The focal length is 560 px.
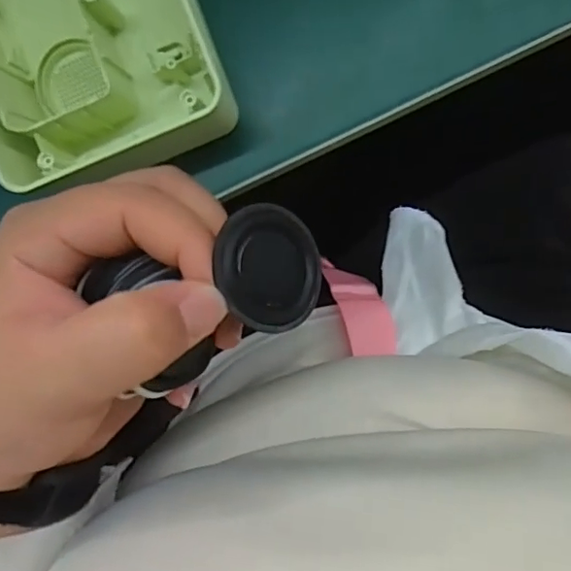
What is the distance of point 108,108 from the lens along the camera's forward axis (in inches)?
10.74

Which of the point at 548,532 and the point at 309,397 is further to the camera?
the point at 309,397

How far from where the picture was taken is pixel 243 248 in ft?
0.544

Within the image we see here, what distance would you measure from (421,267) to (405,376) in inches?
3.41

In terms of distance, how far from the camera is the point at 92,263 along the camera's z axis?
0.178 meters

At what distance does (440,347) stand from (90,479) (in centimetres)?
18.9

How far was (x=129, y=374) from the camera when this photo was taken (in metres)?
0.154

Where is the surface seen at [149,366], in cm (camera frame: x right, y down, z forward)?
(-3.8, 2.2, 15.3)

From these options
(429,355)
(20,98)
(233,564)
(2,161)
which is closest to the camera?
(233,564)

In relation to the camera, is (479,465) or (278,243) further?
(479,465)

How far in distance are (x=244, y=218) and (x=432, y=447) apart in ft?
0.421

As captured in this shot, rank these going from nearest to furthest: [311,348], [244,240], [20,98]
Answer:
[244,240], [20,98], [311,348]

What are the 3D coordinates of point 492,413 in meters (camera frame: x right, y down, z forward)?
(0.093, 0.058, 0.248)

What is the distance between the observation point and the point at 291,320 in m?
0.171

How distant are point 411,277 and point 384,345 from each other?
0.169 ft

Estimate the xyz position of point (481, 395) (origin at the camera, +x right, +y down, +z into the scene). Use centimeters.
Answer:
(9.3, 5.2, 26.2)

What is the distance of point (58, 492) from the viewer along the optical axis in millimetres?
207

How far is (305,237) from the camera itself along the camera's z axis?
17.9 cm

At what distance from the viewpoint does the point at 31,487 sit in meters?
0.200

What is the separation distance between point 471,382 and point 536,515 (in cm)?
8.8

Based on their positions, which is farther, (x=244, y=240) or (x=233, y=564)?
(x=233, y=564)

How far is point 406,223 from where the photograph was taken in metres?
0.353
